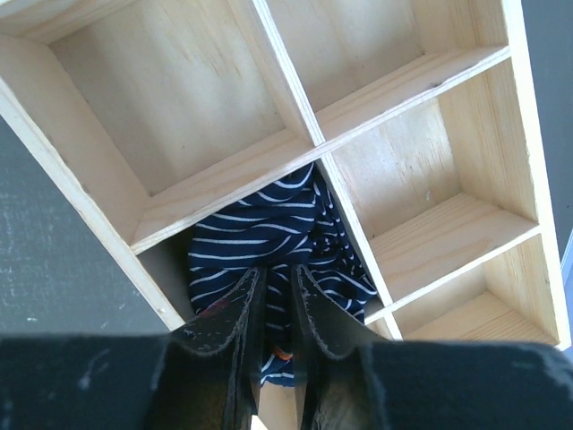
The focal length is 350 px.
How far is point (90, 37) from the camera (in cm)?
13.2
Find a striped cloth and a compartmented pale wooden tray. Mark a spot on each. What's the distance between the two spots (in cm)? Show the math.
Striped cloth: at (287, 224), depth ≈ 13.1 cm
Compartmented pale wooden tray: at (162, 109), depth ≈ 14.7 cm
Offset across the image ≈ 7.1 cm
Depth offset = 14.7 - 13.1 = 1.6 cm
Distance = sqrt(offset across the image^2 + depth offset^2) = sqrt(7.1^2 + 1.6^2) = 7.3 cm
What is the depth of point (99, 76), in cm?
13.7
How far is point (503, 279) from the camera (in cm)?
19.6
